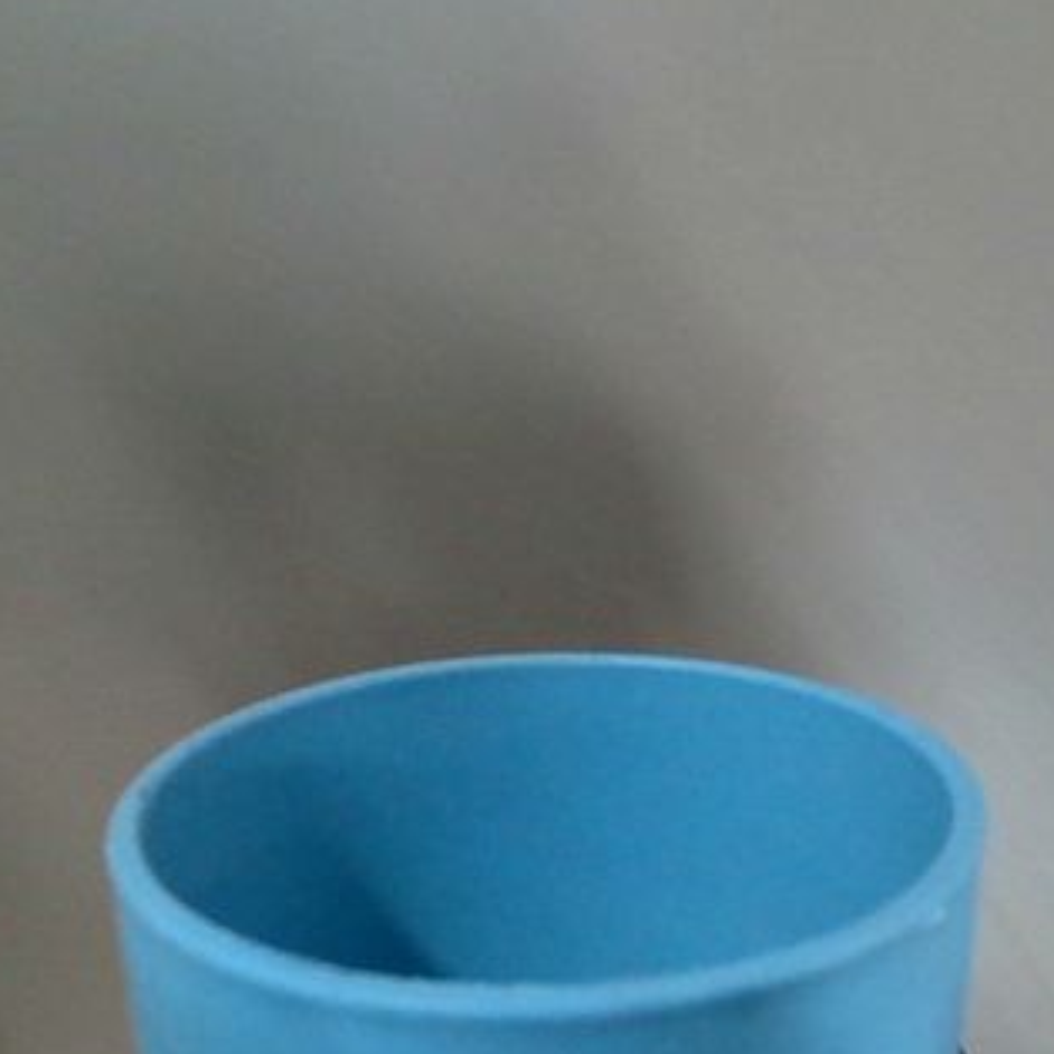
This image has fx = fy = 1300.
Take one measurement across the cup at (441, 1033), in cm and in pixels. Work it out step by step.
True size ~ 6.8 cm
Edge pixels: (135, 1033), (958, 1033)
Size in the image = 958 - 135 = 823 px
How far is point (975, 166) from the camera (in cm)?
24.8
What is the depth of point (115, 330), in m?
0.256
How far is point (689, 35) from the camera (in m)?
0.250
